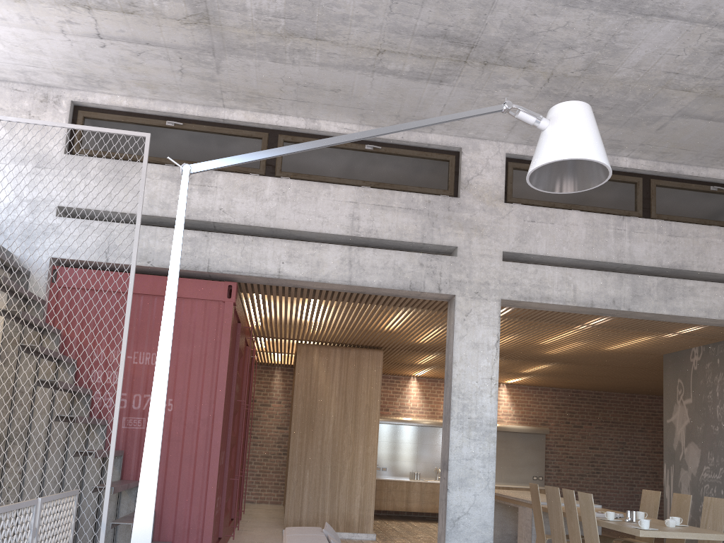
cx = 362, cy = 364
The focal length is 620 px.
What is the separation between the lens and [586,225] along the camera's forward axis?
23.7ft

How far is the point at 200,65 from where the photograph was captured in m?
6.10

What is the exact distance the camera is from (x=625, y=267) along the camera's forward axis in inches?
290

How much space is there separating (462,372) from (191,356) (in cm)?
294

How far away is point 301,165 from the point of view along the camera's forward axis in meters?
6.99

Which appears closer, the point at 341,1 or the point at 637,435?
the point at 341,1

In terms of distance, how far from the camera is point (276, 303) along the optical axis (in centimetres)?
792

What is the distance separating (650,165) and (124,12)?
5.92 metres

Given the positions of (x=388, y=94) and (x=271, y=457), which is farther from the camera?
(x=271, y=457)

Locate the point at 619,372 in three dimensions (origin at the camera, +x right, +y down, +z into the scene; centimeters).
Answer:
(497, 14, 1199)

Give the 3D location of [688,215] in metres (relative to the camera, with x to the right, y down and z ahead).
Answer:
(3.96, -1.81, 7.53)

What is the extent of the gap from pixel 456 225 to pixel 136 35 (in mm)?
3707

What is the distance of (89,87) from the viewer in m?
6.61

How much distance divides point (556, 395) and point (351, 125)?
10.2 meters

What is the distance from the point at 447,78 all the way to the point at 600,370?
7.59 m

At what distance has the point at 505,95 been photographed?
6.28 m

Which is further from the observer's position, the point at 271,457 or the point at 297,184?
the point at 271,457

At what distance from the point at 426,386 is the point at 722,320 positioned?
8.04m

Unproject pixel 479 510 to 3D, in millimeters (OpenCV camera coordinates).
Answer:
(1263, 1557, 6649)

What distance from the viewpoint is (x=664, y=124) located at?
6630mm

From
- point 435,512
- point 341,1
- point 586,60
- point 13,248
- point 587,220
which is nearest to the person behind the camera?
point 341,1

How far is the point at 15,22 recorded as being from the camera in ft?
18.5

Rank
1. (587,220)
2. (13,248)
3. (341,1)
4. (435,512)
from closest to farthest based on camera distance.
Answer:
(341,1) → (13,248) → (587,220) → (435,512)
